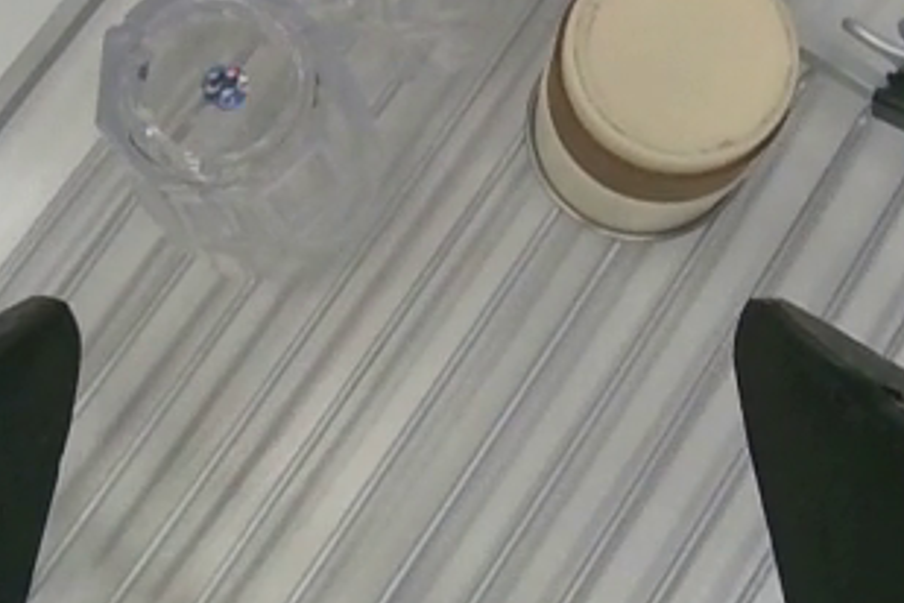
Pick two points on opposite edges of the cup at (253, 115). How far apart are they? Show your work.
Actual size ≈ 6.4 cm
Edges: (139, 183), (343, 62)
Size in the image = √((343 - 139)² + (183 - 62)²) = 237 px
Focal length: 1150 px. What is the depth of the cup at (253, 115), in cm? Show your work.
Depth = focal length × actual size / size in the image = 1150 × 6.4 / 237 = 31.1 cm
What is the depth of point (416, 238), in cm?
43.0
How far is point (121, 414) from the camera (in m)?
0.42
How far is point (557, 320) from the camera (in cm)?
42.1
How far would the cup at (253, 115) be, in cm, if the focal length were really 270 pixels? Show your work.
Depth = focal length × actual size / size in the image = 270 × 6.4 / 237 = 7.3 cm
